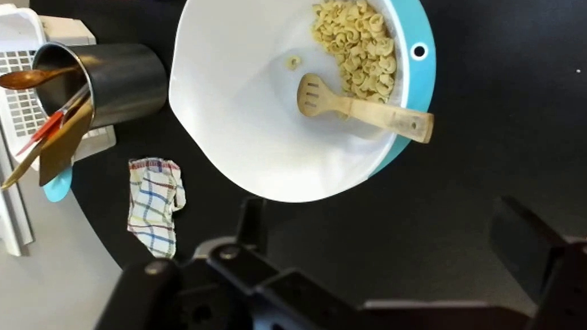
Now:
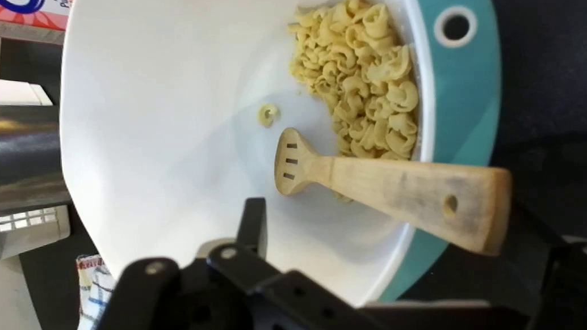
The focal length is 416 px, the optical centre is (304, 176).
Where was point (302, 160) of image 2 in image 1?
[325, 96]
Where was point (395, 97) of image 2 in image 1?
[384, 65]
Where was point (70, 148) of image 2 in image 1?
[177, 86]
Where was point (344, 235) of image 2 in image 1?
[347, 140]
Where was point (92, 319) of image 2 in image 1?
[143, 205]
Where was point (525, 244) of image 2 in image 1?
[438, 139]
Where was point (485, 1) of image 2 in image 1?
[431, 41]
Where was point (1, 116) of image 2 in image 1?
[91, 56]
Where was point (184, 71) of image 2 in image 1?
[244, 34]
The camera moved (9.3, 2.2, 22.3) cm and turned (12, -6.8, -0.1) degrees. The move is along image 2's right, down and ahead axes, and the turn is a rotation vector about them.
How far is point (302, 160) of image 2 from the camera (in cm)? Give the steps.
Match in image 1: (325, 96)
Lens distortion: small
With the camera's turn undone = (325, 96) rotated by (-12, 6.8, 0.1) degrees = (374, 184)
Disparity in x = 374 - 302 = 72 px
Pixels from centre = 374 - 304 = 70 px
Depth = (focal length × move right - pixels from centre × move ahead) / disparity = (416 × 9.3 - 70 × 22.3) / 72 = (3868.8 - 1561) / 72 = 2307.8 / 72 = 32.1 cm
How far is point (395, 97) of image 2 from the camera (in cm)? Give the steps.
Match in image 1: (384, 65)
Lens distortion: small
With the camera's turn undone = (384, 65) rotated by (-12, 6.8, 0.1) degrees = (433, 153)
Disparity in y = 153 - 97 = 56 px
Pixels from centre = 153 - 176 = -23 px
Depth = (focal length × move down - pixels from centre × move ahead) / disparity = (416 × 2.2 - (-23) × 22.3) / 56 = (915.2 - (-512.9)) / 56 = 1428.1 / 56 = 25.5 cm
